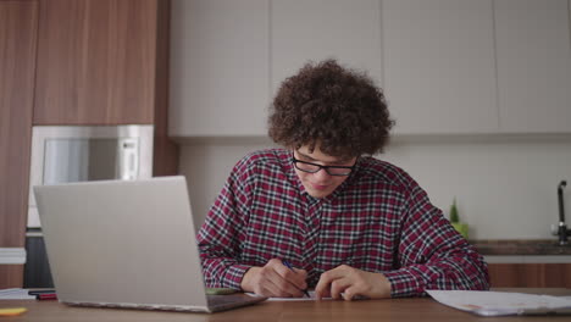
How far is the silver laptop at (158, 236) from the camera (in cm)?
93.1
